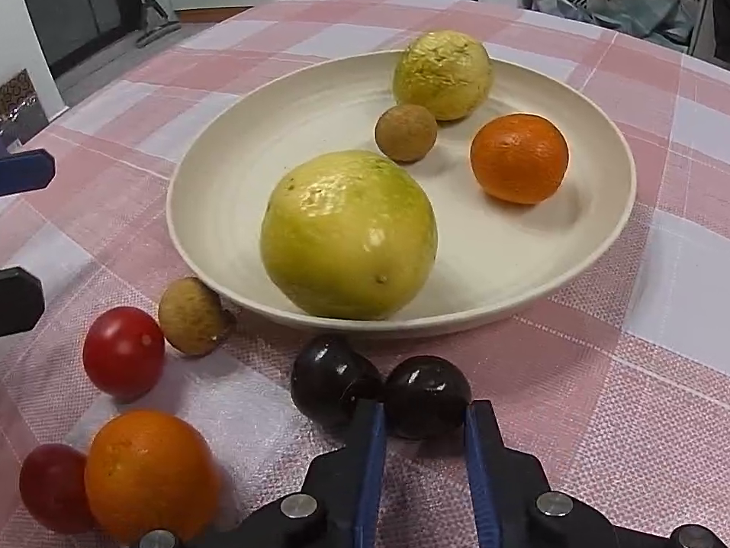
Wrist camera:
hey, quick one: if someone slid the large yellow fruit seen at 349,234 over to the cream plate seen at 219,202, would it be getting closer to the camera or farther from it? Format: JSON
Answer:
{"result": "farther"}
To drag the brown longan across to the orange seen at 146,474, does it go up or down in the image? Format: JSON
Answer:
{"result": "down"}
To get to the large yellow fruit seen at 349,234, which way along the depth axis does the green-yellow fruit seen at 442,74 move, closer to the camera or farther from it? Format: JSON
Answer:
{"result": "closer"}
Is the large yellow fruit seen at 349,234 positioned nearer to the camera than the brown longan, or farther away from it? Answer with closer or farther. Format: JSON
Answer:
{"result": "closer"}
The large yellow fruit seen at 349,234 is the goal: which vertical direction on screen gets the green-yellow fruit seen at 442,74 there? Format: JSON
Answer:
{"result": "down"}
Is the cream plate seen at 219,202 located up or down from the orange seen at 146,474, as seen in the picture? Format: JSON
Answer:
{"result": "up"}
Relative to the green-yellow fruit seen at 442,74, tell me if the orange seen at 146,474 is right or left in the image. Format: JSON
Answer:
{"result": "left"}
